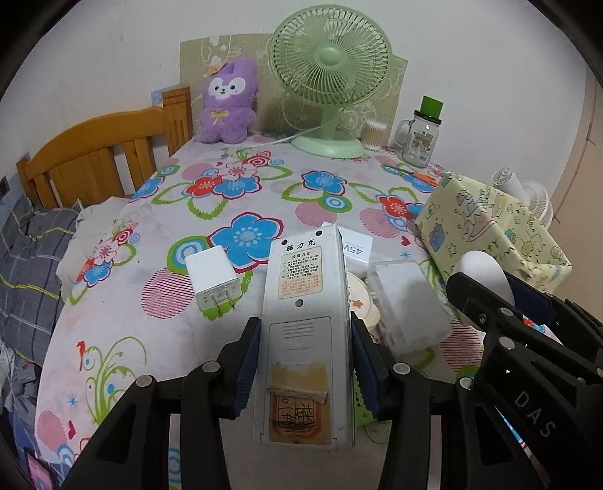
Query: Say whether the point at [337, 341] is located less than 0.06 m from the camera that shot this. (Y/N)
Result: N.
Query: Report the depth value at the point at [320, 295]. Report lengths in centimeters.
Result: 11.1 cm.
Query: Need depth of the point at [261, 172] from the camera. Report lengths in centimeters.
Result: 36.4 cm.
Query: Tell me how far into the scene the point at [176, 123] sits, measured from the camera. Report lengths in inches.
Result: 17.9 in.
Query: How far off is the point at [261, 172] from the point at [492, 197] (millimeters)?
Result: 365 mm.
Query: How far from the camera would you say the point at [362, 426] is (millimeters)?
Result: 132 mm.
